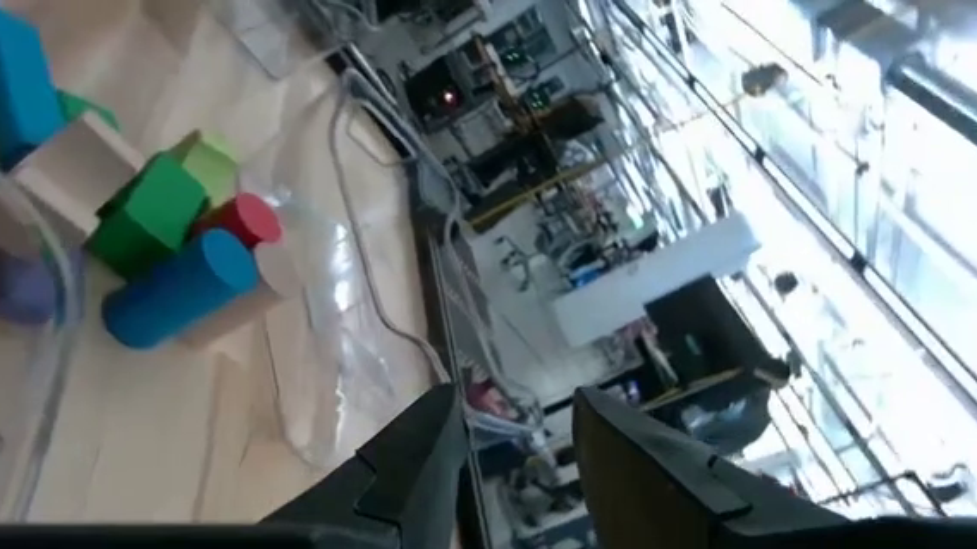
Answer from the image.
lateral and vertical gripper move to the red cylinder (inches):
4.7 left and 0.2 up
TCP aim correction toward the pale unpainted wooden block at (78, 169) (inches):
6.7 left and 1.3 up
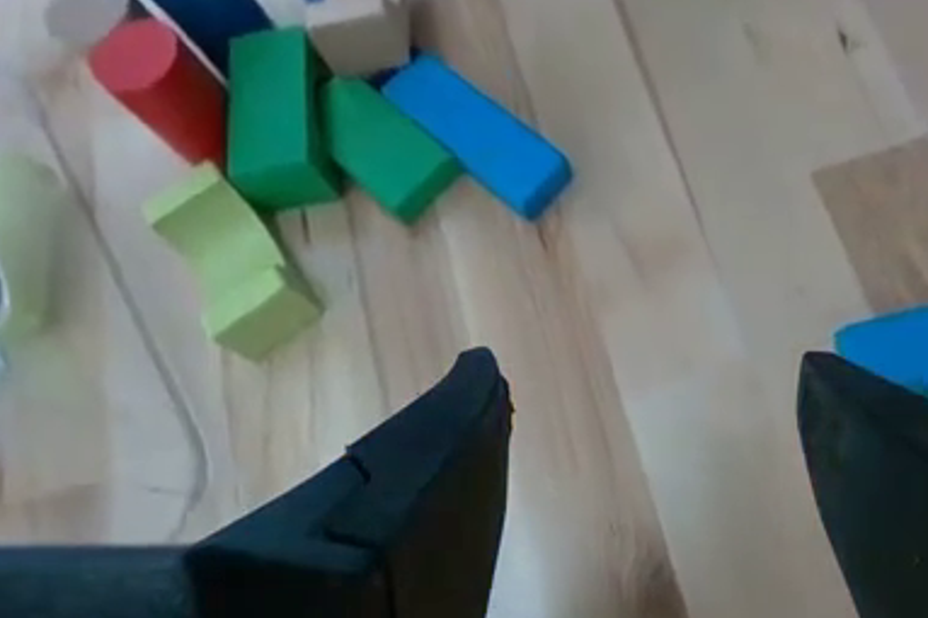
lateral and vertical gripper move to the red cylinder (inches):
5.9 left and 1.0 up
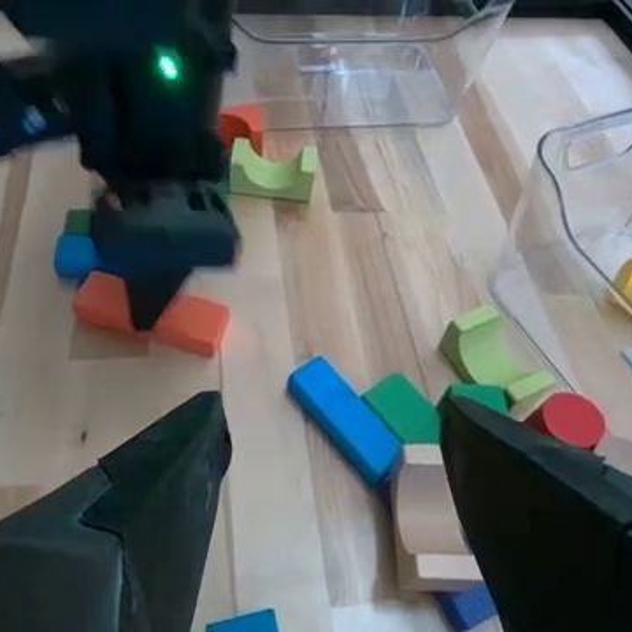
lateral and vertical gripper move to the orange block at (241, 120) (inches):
1.8 left and 1.8 up
